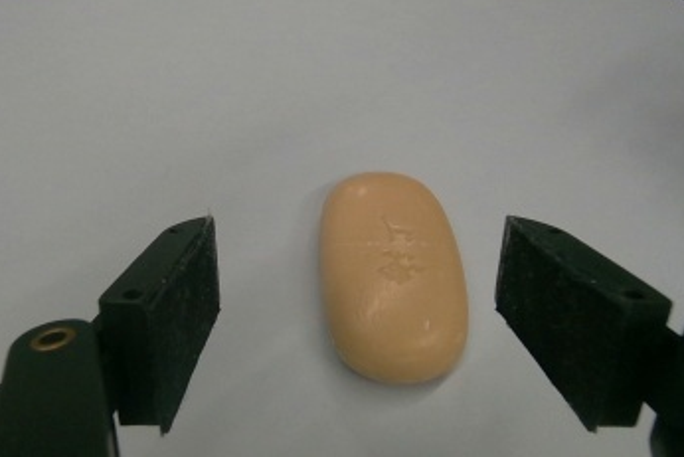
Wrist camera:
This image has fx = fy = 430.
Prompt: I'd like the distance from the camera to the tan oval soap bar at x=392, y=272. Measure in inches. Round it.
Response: Roughly 6 inches from the viewpoint.

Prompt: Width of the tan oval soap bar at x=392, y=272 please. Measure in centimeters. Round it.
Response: I'd say 5 centimeters.

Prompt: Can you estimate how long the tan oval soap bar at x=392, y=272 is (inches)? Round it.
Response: 3 inches, roughly.

